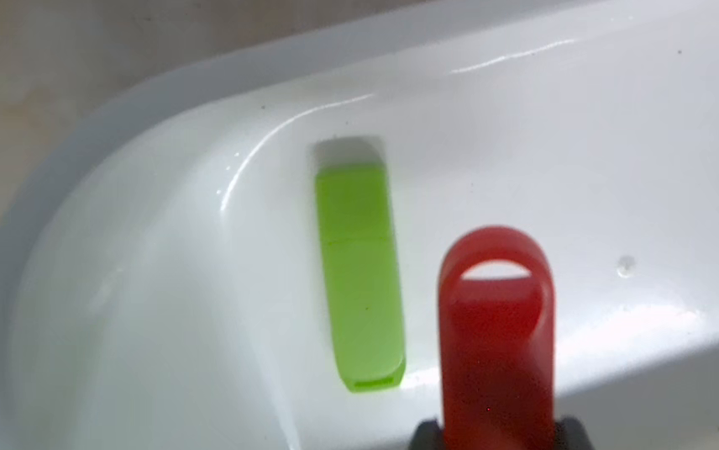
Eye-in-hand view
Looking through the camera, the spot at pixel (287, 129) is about 5.9 inches away.
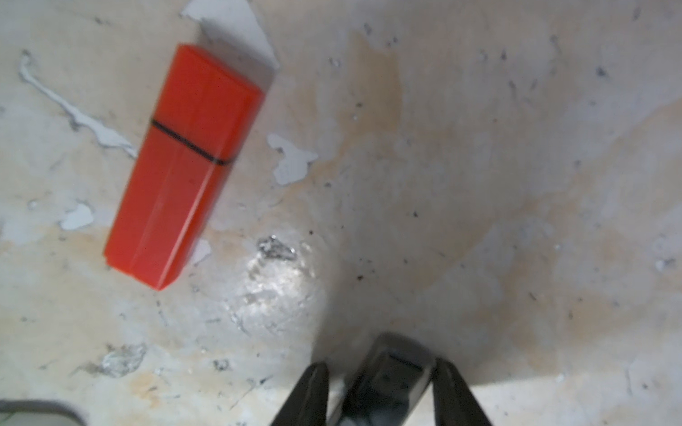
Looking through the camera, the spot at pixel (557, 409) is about 3.6 inches away.
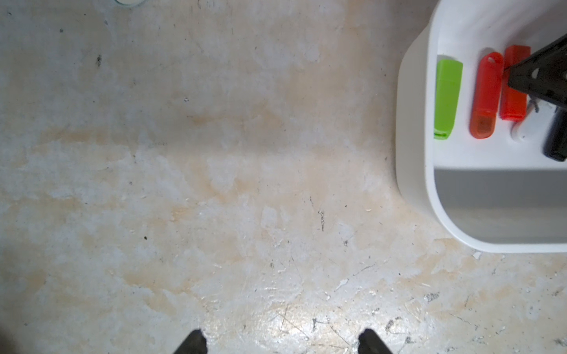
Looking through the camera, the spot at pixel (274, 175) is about 8.6 inches away.
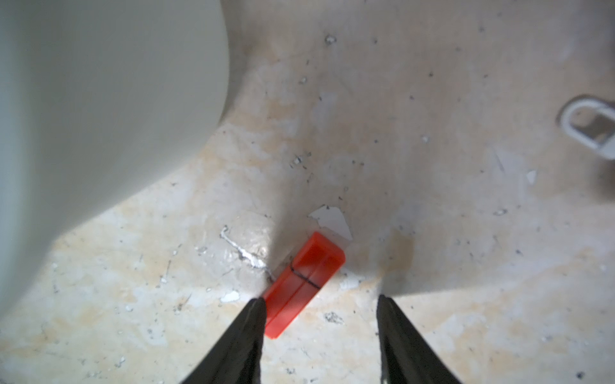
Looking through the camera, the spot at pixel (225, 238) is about 3.8 inches away.
